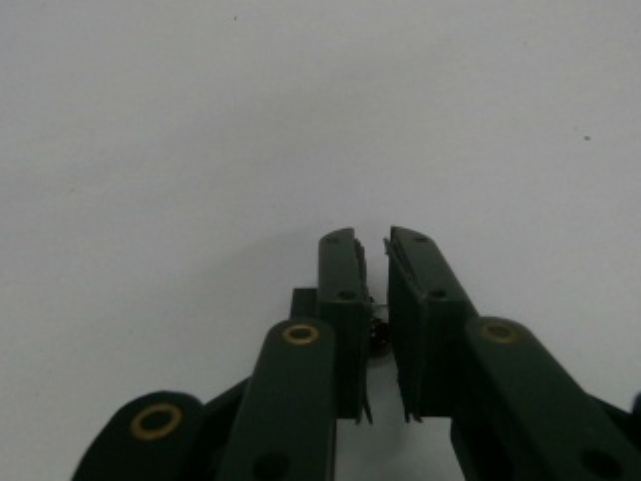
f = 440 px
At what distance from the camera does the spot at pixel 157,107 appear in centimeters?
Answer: About 14.6 cm.
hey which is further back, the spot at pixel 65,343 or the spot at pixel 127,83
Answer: The spot at pixel 127,83.
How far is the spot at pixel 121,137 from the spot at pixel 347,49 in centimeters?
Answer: About 8.4 cm.
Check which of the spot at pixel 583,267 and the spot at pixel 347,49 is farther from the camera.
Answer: The spot at pixel 347,49.
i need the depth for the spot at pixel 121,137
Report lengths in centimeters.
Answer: About 14.0 cm.
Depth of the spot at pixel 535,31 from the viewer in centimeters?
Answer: About 16.0 cm.
